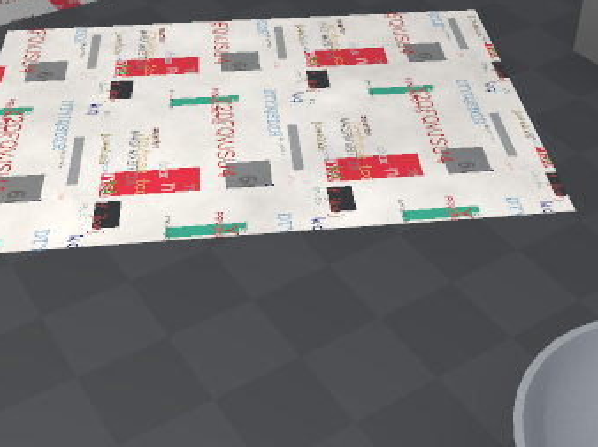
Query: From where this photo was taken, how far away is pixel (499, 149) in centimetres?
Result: 46.8 centimetres.
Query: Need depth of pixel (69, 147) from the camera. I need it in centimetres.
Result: 47.6 centimetres.
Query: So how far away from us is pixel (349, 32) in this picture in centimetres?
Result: 56.6 centimetres.
